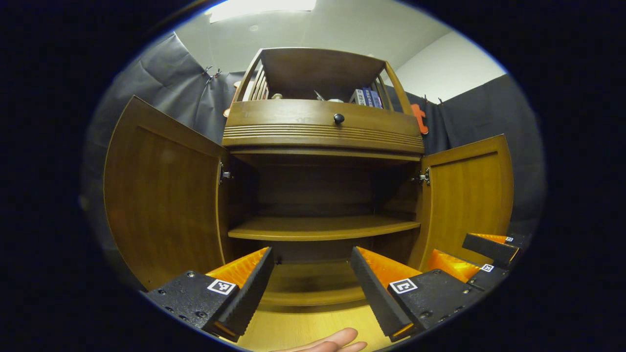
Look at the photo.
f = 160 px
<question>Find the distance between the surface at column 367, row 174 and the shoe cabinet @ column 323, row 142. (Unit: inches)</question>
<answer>15.5</answer>
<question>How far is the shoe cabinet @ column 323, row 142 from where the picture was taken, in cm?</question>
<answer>30.3</answer>
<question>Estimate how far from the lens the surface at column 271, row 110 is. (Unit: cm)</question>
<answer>30.6</answer>
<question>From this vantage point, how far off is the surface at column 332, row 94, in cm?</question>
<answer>67.2</answer>
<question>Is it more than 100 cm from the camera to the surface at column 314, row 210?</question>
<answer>No.</answer>
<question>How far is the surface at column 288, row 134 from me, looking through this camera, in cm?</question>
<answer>29.9</answer>
